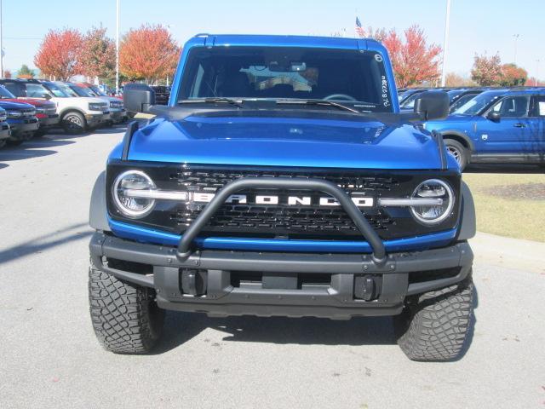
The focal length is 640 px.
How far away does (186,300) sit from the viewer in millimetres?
3322

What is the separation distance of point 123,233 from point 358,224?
1.24 m

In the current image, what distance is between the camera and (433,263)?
3297 mm

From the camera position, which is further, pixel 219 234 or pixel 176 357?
pixel 176 357

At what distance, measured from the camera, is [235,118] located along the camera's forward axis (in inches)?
157

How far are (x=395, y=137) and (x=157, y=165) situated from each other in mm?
1384

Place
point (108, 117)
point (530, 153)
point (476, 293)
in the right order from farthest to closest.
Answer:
point (108, 117) > point (530, 153) > point (476, 293)

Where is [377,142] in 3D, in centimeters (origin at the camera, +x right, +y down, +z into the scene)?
(58, -34, 350)

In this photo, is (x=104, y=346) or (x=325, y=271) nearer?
(x=325, y=271)

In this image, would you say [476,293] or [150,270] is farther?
[476,293]

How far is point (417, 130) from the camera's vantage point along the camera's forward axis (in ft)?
13.2

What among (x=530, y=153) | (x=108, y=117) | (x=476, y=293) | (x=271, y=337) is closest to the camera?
(x=271, y=337)

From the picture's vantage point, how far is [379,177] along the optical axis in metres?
3.28

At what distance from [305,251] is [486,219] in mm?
5372

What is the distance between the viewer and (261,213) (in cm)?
326

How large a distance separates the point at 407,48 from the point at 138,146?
134 feet

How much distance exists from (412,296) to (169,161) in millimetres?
1618

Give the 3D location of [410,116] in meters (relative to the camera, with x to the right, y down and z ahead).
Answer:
(0.97, -0.62, 4.48)

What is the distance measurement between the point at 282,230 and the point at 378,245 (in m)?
0.49

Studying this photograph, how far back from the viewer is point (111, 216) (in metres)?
3.38

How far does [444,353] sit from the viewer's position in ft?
12.7

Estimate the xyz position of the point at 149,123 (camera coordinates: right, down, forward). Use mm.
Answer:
(-790, -522, 4082)

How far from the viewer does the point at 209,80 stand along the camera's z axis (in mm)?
4875
